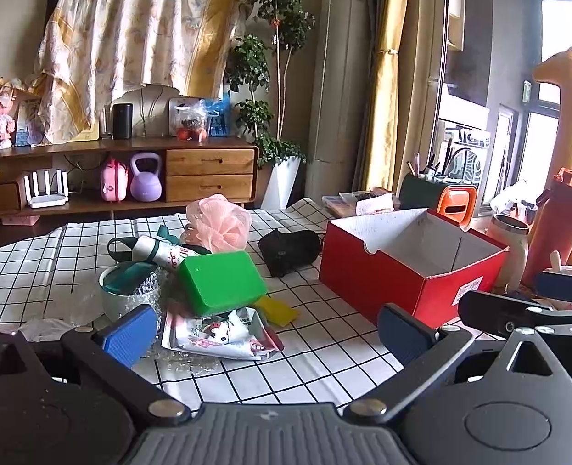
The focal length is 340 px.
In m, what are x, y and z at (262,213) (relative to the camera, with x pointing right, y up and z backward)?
(-0.059, 0.047, -0.855)

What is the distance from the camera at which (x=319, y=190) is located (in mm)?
2160

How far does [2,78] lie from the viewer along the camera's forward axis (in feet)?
4.310

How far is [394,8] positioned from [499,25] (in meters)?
1.194

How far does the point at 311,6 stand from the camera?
6.289 feet

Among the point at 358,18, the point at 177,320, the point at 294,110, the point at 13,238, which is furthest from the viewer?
the point at 294,110

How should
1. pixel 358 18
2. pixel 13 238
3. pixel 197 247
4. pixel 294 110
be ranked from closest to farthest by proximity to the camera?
pixel 197 247
pixel 13 238
pixel 358 18
pixel 294 110

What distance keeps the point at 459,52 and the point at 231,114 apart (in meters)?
1.904

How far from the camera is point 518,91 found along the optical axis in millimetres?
2306

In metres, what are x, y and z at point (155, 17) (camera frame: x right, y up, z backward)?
(-0.707, 1.188, -1.531)

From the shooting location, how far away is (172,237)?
46.5cm

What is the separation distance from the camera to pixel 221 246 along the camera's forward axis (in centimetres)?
54.1

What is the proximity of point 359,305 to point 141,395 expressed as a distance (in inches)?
18.50

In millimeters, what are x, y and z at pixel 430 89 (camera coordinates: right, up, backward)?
(848, 818, -1754)

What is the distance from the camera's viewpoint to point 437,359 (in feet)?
0.257

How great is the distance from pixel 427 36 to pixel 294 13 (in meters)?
0.791

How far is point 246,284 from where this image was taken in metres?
0.428

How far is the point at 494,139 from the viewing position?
93.44 inches

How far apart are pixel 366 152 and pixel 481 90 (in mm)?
1237

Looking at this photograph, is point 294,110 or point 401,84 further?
point 294,110

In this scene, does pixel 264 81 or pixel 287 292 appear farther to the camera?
pixel 264 81

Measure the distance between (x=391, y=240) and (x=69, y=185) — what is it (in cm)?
188.5

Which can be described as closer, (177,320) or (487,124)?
(177,320)
